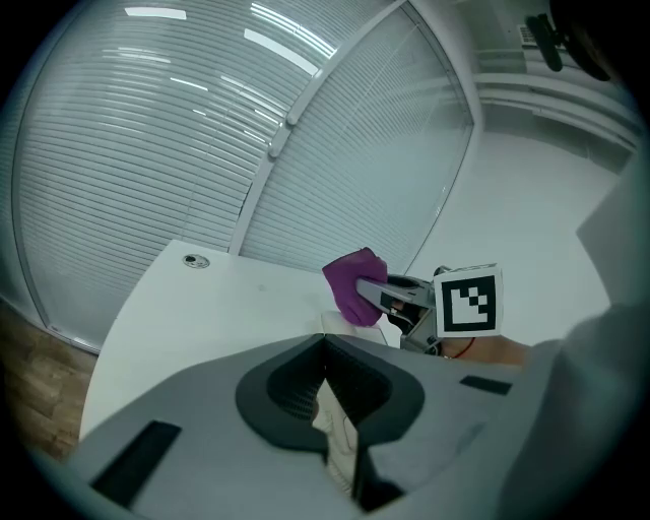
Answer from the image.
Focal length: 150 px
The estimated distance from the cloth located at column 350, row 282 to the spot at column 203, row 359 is 263 mm.
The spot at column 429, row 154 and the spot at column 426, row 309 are 944 mm apart.
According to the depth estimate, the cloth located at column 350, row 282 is 254 mm from the camera.
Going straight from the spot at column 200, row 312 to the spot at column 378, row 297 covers 313 mm.
